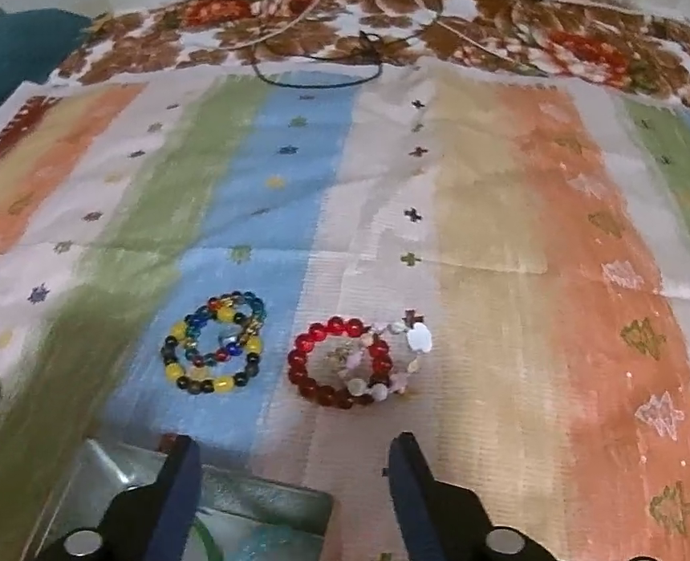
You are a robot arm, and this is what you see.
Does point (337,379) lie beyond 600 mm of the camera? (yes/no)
No
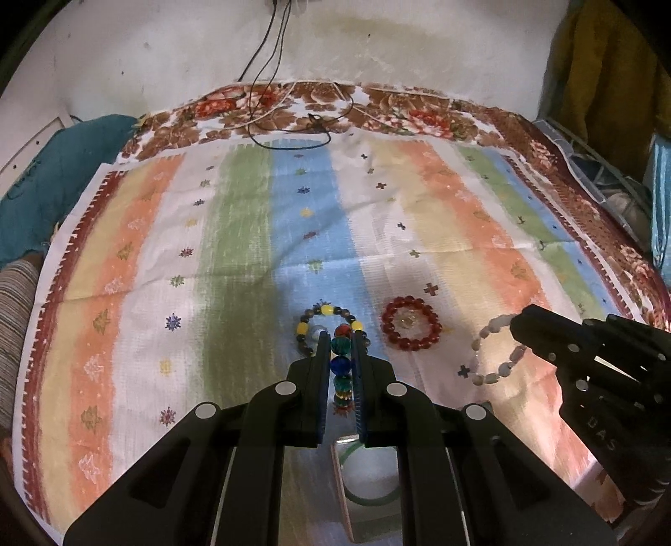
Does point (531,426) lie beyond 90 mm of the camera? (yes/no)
Yes
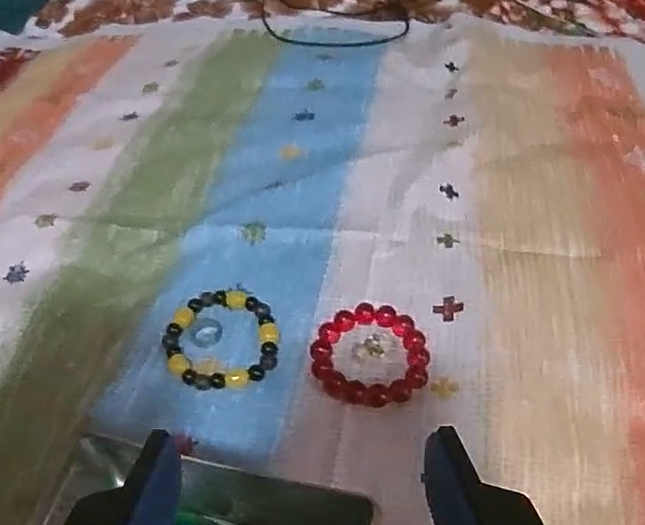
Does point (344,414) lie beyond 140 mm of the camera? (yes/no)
Yes
